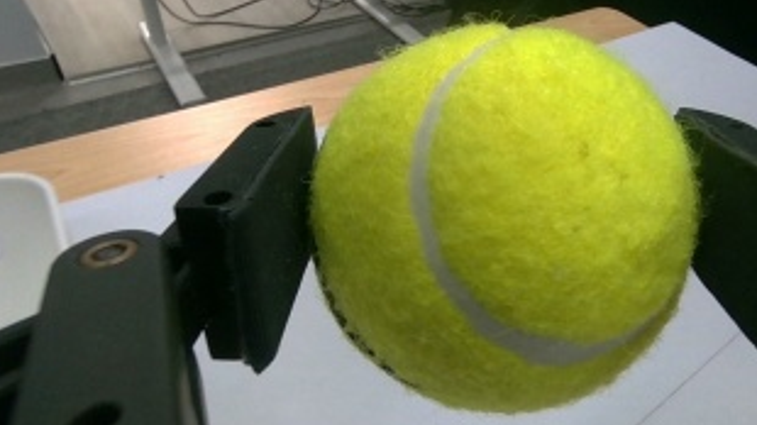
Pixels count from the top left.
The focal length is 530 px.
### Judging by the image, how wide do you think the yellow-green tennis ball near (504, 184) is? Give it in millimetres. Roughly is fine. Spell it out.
Fifty-four millimetres.

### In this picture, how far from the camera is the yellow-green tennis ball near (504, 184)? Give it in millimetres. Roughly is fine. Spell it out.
Sixty-one millimetres.

